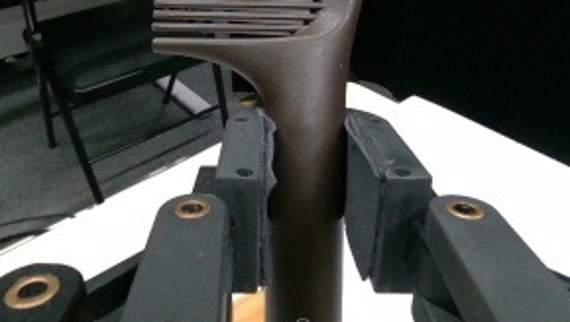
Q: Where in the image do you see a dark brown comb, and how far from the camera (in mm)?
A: (305, 87), 97 millimeters
